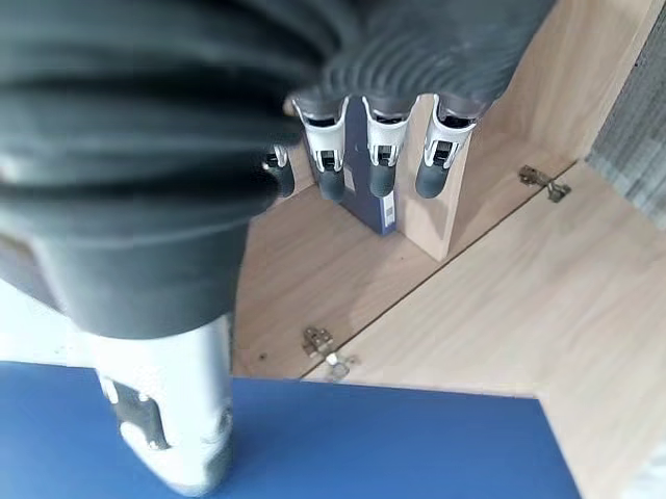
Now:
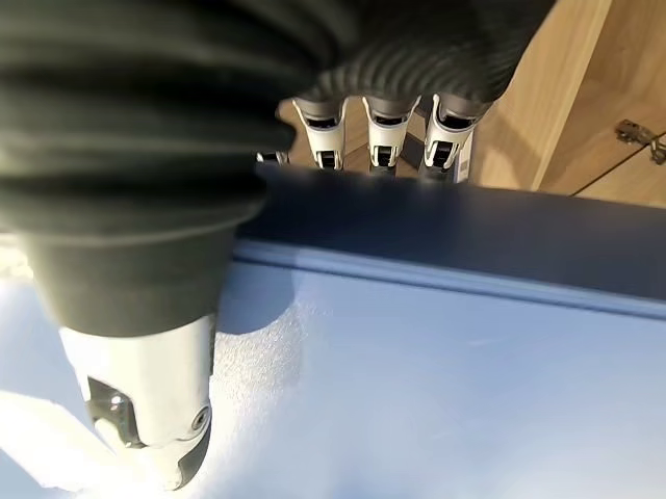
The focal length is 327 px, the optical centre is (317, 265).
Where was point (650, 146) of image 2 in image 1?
[547, 187]
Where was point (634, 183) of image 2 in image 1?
[536, 221]
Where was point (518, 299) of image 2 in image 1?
moved
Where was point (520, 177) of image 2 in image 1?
[436, 222]
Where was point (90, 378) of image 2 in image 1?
on the gripper
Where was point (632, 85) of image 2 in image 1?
[530, 135]
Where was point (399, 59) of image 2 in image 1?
on the gripper
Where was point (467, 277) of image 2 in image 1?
moved
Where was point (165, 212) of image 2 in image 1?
on the gripper
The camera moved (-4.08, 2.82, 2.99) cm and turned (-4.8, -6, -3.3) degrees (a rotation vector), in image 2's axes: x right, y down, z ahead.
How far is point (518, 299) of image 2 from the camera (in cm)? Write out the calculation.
Same point in image 1: it moved, so can't triangulate
Depth ~ 7.1 cm
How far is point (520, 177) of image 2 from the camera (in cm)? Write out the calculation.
Same point in image 1: (436, 222)
Lens distortion: small
Without the rotation = (436, 222) rotated by (4.8, 6, 3.3) degrees = (482, 199)
Parallax in x = 482 - 520 = -38 px
Pixels from centre = 482 - 317 = 165 px
Depth = (focal length * move right - pixels from centre * move ahead) / parallax = (327 * (-4.08) - 165 * 2.99) / (-38) = (-1334.16 - 493.35) / (-38) = -1827.51 / (-38) = 48.1 cm
